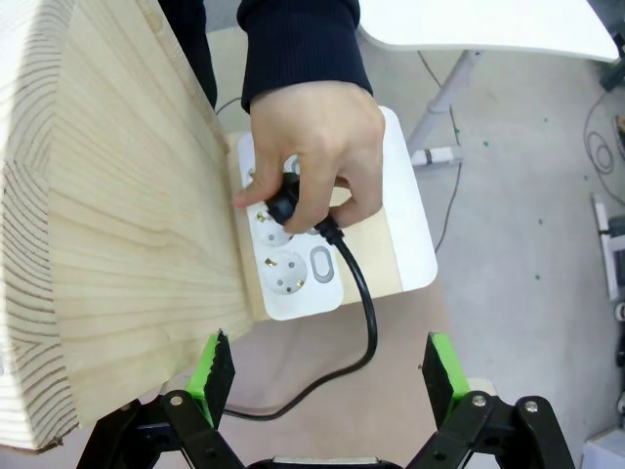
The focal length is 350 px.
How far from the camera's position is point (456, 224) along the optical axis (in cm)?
132.7

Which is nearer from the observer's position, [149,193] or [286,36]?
[149,193]

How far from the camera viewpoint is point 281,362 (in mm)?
371

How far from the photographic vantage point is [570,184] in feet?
4.48

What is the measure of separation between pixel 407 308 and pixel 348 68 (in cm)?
26.7

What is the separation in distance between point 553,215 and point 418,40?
1.28m

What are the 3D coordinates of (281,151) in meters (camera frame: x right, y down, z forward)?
(-0.021, -0.054, 0.206)

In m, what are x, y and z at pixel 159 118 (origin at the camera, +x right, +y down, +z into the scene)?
(-0.082, -0.064, 0.164)

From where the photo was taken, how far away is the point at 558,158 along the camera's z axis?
1385 mm

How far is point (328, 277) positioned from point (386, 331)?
0.410 ft

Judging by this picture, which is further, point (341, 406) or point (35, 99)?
point (341, 406)

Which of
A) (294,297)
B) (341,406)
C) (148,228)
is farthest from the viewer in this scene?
(341,406)

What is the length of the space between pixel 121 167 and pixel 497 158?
1552mm

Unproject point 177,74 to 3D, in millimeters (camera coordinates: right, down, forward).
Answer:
(-92, -110, 204)

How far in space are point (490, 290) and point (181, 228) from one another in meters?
1.36

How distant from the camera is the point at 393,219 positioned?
1.116ft

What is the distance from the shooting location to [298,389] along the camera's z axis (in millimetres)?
366

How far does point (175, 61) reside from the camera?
0.19 metres

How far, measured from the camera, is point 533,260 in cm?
130.5

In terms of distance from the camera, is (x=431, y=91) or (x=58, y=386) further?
(x=431, y=91)

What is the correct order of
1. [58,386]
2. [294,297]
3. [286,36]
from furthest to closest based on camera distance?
[294,297], [286,36], [58,386]

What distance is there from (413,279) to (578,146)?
5.611ft

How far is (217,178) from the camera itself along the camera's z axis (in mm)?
286
